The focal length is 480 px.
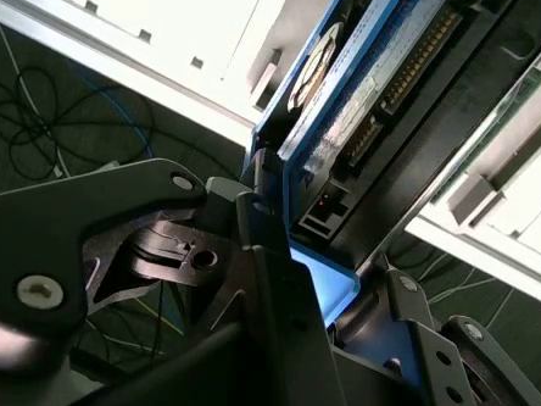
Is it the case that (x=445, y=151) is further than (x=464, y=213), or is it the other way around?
(x=464, y=213)

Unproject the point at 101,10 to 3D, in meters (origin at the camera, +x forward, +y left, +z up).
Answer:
(0.333, 0.115, 0.131)

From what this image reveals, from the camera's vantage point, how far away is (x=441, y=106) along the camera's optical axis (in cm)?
11.9

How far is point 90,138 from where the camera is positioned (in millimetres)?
1288

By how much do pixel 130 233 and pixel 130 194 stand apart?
1.3 centimetres

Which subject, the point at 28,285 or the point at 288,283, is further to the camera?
the point at 288,283

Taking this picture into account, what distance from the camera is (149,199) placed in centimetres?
10.0

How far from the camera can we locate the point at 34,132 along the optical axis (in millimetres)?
1291

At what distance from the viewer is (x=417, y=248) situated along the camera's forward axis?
136.4 centimetres

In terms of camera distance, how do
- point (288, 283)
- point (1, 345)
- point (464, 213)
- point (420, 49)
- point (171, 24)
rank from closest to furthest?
point (1, 345) < point (288, 283) < point (420, 49) < point (171, 24) < point (464, 213)

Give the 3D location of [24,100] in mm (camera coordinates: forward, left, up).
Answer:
(1252, 637, 265)

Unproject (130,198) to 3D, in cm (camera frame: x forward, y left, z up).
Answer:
(9.7, 2.8, 0.1)

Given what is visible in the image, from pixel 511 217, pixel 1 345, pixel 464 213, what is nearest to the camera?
pixel 1 345

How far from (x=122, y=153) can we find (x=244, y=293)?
128.0cm

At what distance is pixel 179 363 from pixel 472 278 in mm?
1469

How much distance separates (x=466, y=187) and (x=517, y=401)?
0.917 feet

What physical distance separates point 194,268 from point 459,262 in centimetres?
138.6

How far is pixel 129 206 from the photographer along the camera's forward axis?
0.095m

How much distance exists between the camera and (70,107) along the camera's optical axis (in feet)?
4.110

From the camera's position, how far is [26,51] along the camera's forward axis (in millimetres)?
1195

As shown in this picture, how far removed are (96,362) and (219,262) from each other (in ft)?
4.398

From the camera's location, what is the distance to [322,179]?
134 mm
